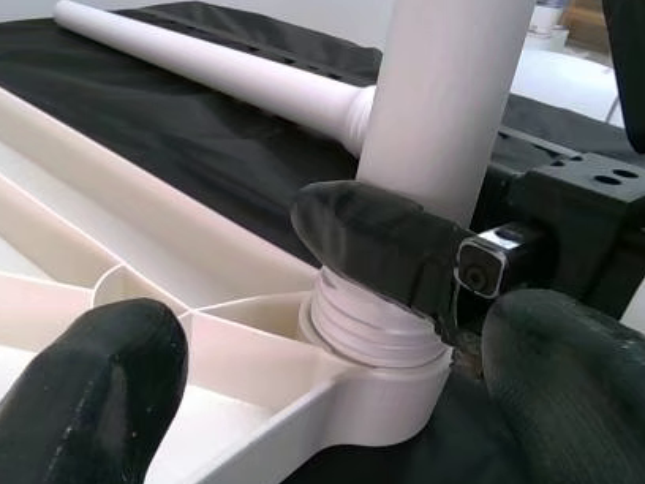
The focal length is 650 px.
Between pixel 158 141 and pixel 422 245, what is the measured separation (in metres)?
0.287

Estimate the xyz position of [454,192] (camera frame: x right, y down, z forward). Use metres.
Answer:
(0.037, -0.014, 0.189)

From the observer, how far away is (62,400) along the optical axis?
6.3 centimetres

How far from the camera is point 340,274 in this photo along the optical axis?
194mm

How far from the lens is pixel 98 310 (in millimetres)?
87

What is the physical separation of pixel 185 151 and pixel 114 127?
0.176 feet

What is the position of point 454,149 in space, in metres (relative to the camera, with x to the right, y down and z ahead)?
(0.036, -0.025, 0.183)

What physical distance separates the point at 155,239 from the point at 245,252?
0.056 m

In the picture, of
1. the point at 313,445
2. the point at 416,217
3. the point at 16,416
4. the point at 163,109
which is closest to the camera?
the point at 16,416

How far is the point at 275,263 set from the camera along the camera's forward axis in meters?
0.250

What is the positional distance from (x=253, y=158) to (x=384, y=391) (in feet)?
0.787

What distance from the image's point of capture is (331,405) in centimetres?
20.5

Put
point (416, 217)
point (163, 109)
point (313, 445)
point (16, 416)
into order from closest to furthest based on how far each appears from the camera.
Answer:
point (16, 416) < point (416, 217) < point (313, 445) < point (163, 109)

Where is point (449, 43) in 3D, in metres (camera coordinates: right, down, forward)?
(0.032, -0.051, 0.172)

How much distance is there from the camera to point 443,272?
0.510 feet

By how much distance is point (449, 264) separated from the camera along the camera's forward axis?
155mm

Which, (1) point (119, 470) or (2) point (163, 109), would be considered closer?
(1) point (119, 470)

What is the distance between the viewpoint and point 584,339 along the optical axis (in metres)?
0.078

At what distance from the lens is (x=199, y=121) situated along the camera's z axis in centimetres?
45.0

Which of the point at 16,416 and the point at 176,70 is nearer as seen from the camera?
the point at 16,416

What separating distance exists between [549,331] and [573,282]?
0.076 meters

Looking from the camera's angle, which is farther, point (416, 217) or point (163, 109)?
point (163, 109)

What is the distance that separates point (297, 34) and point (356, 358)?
1.797 feet
